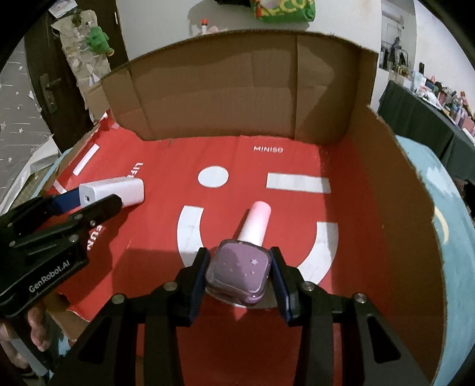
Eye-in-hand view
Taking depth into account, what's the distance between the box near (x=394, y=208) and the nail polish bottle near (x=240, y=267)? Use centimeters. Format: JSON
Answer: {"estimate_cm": 10.9}
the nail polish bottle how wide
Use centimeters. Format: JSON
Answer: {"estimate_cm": 3.2}
